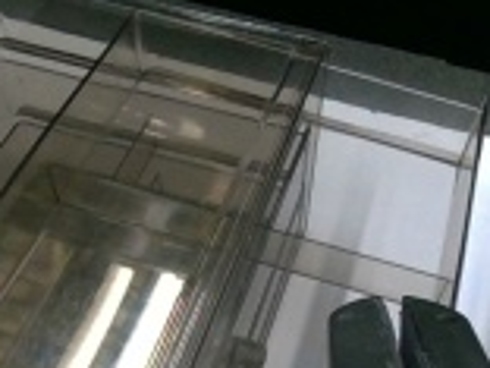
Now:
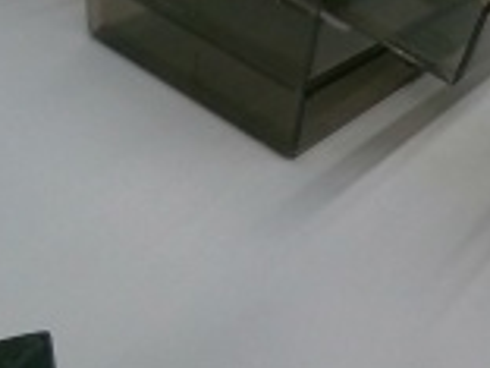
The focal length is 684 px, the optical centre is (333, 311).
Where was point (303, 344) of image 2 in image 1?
out of view
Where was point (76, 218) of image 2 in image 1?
out of view
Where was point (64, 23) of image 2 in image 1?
out of view
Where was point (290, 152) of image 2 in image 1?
out of view
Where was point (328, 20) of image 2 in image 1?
out of view
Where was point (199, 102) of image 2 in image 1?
out of view
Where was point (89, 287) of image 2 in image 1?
out of view
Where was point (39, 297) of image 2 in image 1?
out of view
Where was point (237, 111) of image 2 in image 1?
out of view
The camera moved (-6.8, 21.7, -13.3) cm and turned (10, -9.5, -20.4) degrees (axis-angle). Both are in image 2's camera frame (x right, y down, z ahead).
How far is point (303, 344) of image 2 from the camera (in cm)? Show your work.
In image 1: out of view, so can't triangulate
Depth ≈ 25.3 cm
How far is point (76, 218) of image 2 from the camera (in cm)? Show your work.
In image 1: out of view, so can't triangulate
Depth ≈ 26.8 cm
